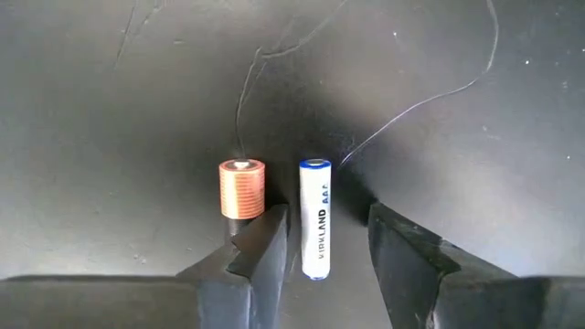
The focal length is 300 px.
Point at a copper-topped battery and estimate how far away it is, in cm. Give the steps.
Position in the image: (243, 188)
Edges: (241, 159), (241, 218)
Size in pixels = 218 - 159 = 59 px
Actual size ≈ 1.8 cm
Depth = focal length · actual size / size in pixels = 300 · 1.8 / 59 = 9.2 cm
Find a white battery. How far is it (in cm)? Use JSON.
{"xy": [314, 219], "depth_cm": 9.4}
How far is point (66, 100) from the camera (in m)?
0.08
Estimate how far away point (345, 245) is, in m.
0.10
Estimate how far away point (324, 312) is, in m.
0.11
